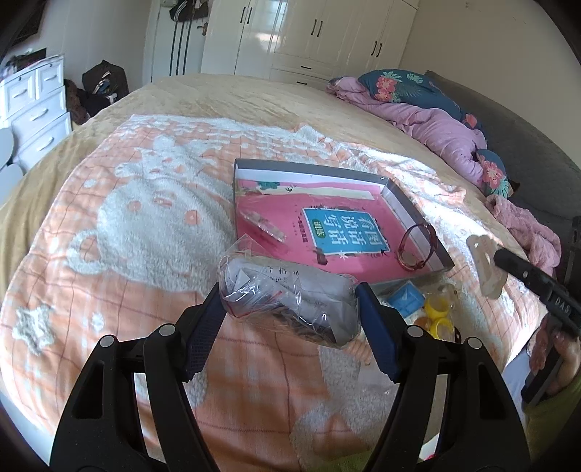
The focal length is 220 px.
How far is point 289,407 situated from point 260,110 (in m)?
0.78

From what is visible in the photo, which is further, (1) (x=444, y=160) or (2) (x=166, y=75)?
(2) (x=166, y=75)

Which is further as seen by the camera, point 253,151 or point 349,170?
point 253,151

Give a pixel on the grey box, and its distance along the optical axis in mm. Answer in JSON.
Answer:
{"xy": [418, 214], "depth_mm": 352}

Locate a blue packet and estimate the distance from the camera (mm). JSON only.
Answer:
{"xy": [405, 300], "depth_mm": 213}

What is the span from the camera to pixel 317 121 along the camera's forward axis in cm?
73.1

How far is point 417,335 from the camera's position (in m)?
0.07

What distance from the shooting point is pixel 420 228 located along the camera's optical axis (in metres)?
0.34

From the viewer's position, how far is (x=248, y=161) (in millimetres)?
330

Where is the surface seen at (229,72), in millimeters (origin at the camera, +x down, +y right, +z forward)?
(-1816, -695, 2005)

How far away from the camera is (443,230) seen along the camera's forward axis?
0.40 meters

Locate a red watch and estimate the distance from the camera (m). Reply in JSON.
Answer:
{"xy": [418, 247], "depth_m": 0.341}

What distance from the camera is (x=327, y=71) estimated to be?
214.6cm

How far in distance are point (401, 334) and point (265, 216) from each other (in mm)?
245

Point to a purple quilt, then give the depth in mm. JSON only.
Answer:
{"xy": [429, 123], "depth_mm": 971}

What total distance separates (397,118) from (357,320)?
1450 mm

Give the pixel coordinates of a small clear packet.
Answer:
(263, 223)

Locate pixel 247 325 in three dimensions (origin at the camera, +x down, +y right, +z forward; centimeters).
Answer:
(8.6, -3.9, 18.8)

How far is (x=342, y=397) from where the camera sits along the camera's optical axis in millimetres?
156

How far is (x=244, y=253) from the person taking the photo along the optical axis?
0.348ft

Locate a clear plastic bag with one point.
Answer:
(291,294)

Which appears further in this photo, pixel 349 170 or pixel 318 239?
pixel 349 170

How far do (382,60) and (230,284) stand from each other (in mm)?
3174
